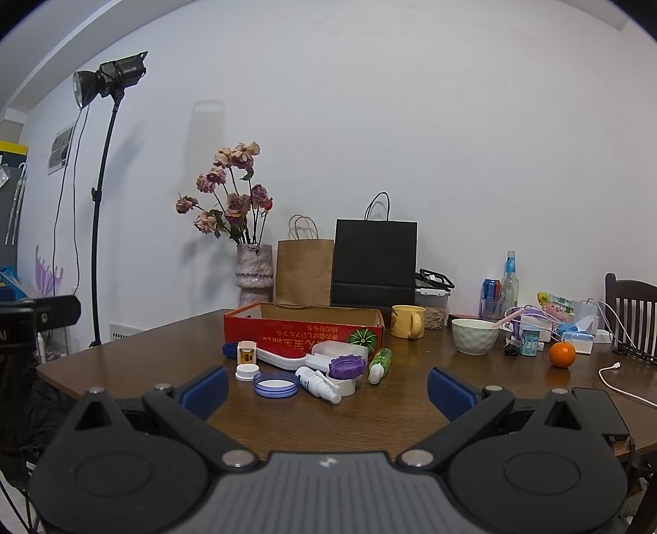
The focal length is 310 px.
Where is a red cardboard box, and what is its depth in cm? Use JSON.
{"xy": [288, 330], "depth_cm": 59.8}
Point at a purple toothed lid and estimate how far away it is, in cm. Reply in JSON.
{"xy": [345, 368], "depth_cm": 43.1}
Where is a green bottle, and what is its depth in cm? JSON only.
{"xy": [380, 364], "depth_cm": 49.4}
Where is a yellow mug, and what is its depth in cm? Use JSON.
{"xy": [407, 321], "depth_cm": 77.8}
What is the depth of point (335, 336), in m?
0.590
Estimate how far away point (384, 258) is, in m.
0.907
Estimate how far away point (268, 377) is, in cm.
45.5
